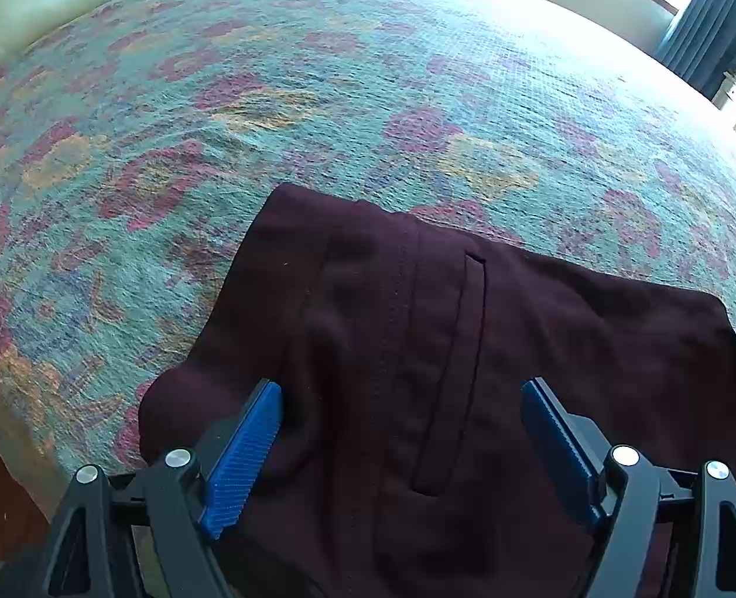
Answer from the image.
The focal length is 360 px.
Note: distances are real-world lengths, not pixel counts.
The estimated distance from pixel (574, 549) to pixel (260, 18) is 22.9 inches.
The distance from the camera to pixel (256, 412) comes out to 3.8 inches.
Pixel (574, 549) sits 4.1 inches from the camera.
Looking through the camera, pixel (260, 18) is about 13.7 inches away.
